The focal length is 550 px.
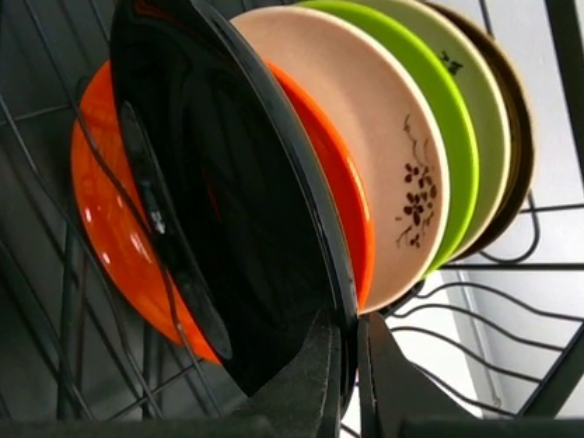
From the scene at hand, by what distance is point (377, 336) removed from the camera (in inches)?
4.81

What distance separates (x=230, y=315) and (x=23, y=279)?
0.375 ft

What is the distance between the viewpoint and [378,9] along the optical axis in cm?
25.8

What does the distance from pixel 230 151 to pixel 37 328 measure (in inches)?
6.10

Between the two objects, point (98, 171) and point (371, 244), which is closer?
point (371, 244)

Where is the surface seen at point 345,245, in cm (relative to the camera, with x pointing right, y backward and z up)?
(1.3, -13.7, -0.7)

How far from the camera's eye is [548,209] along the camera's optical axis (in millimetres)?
293

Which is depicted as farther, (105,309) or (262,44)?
(105,309)

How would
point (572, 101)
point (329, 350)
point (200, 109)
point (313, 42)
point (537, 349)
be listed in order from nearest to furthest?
point (329, 350), point (200, 109), point (313, 42), point (572, 101), point (537, 349)

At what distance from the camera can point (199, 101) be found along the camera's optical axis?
174mm

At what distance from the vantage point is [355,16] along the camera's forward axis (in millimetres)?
245

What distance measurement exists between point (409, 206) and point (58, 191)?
6.61 inches

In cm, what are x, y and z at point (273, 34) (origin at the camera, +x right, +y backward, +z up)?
(-0.7, -24.6, 8.0)

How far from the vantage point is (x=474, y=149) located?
0.235m

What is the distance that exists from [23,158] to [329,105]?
14.4 centimetres

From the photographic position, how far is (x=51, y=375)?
26.8 cm

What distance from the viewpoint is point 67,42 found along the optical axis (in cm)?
28.7

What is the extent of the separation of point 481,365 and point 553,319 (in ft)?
0.289

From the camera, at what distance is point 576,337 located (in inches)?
10.64

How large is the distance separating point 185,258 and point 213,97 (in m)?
0.074

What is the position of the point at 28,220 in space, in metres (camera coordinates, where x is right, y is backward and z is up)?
(-0.121, -0.270, -0.001)

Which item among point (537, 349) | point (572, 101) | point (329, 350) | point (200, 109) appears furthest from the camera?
point (537, 349)

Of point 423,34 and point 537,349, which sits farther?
point 537,349
